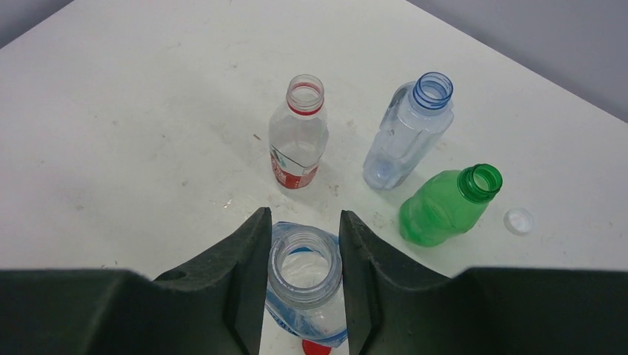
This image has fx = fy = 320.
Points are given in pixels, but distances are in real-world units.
> From the spot at pixel x=426, y=143, how far is the spot at pixel x=208, y=29?
The actual distance between the spot at pixel x=426, y=143 and the spot at pixel x=208, y=29 is close to 390 mm.
> What depth does the camera see the spot at pixel x=265, y=234 at?
The depth at the spot at pixel x=265, y=234 is 122 mm.
> closer one? the spot at pixel x=226, y=310 / the spot at pixel x=208, y=29
Between the spot at pixel x=226, y=310 and the spot at pixel x=208, y=29, the one that comes first in depth is the spot at pixel x=226, y=310.
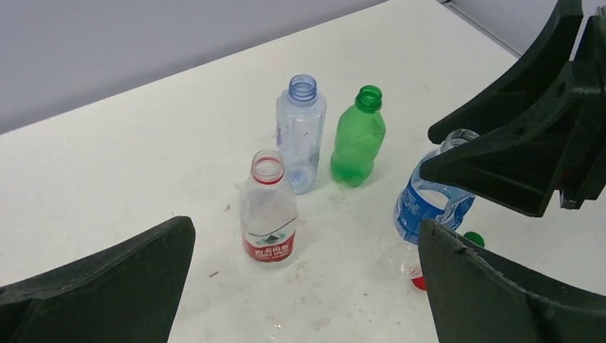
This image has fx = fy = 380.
> From the spot at pixel x=344, y=81, how far is the spot at pixel x=8, y=121?
The actual distance between the spot at pixel x=344, y=81 and the spot at pixel x=8, y=121 is close to 520 mm.
> What depth does the camera see the spot at pixel x=400, y=134 at?
The depth at the spot at pixel x=400, y=134 is 610 mm.
